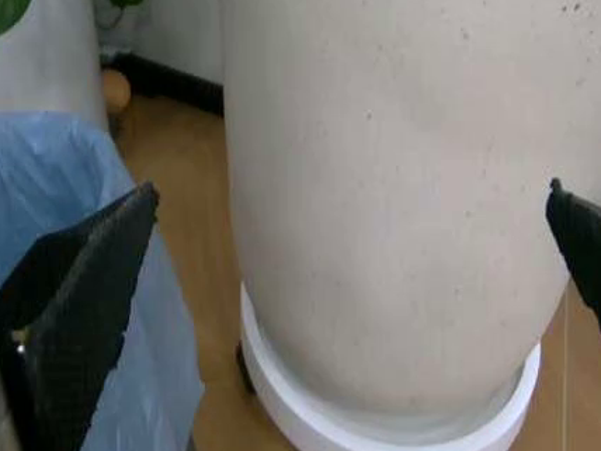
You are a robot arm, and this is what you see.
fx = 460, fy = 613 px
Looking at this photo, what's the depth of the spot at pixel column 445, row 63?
26.5cm.

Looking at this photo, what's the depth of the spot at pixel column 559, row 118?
28.3cm.

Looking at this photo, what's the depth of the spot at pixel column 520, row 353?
40.8cm.

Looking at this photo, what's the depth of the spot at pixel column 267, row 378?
51.8cm.

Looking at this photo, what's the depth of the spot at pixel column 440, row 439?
45.8cm.

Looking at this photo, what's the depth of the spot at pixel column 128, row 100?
109.2cm.

